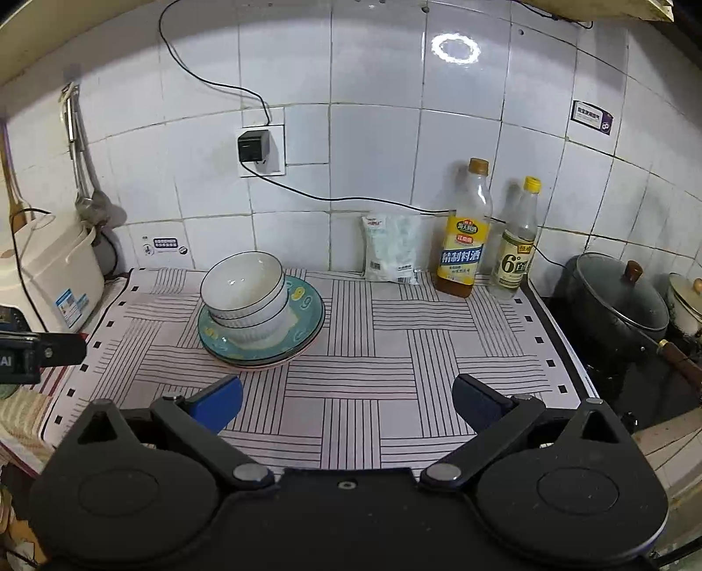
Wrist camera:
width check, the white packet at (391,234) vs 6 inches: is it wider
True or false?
False
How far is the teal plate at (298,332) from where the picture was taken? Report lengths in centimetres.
48.6
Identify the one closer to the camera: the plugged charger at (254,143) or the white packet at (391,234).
plugged charger
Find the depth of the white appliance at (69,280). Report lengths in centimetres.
44.2
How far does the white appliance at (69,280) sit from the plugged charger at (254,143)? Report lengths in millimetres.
432
